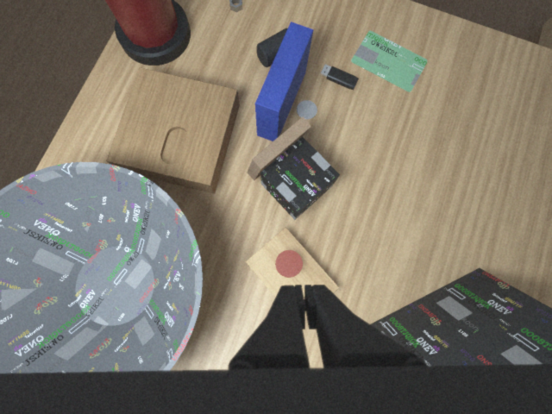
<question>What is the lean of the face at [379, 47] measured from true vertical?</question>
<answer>~90 degrees</answer>
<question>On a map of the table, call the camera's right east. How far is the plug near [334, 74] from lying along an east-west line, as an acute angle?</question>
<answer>~25 degrees</answer>
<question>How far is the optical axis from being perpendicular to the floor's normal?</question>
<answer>~78 degrees</answer>
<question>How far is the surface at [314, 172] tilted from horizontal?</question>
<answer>~0 degrees</answer>
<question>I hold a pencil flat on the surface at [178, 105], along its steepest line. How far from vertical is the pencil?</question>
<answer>~90 degrees</answer>
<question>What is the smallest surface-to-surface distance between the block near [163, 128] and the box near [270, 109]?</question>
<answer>~0.03 m</answer>
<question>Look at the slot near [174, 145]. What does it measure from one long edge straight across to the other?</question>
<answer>~0.02 m</answer>
